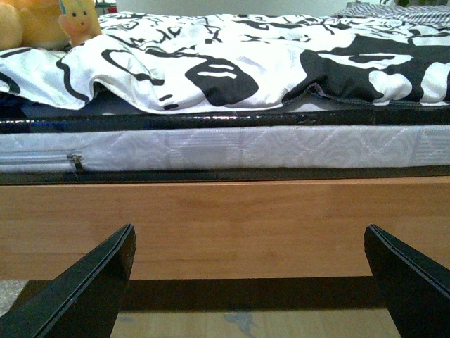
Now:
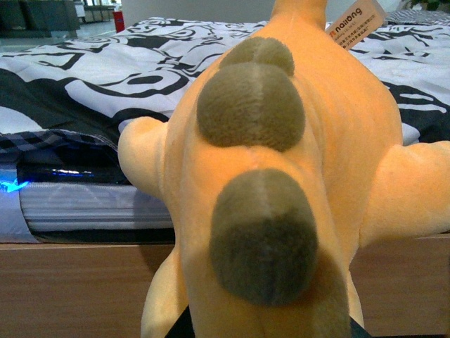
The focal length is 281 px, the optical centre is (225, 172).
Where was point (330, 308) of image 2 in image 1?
on the gripper
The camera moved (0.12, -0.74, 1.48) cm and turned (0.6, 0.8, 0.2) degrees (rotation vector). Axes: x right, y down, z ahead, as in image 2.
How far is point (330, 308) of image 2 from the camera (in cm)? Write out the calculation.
Match in image 1: it moves with the camera, so can't triangulate
Depth ≈ 5.5 cm
